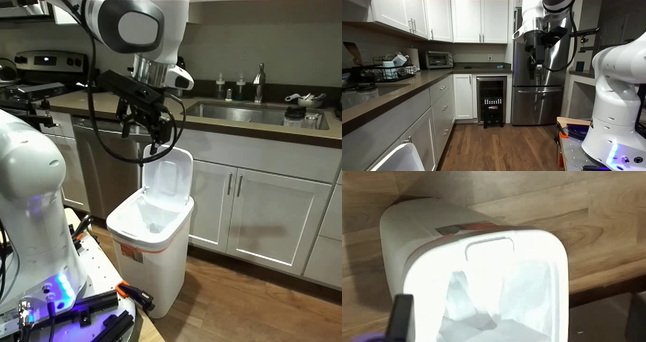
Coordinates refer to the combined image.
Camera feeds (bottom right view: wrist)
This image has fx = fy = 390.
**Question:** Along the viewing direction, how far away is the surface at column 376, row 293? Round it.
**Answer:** 49 in

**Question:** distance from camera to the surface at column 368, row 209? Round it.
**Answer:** 45 in

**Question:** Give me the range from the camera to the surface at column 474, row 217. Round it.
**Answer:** 34 in

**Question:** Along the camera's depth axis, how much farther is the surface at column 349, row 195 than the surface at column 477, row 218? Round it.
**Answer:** 10 in

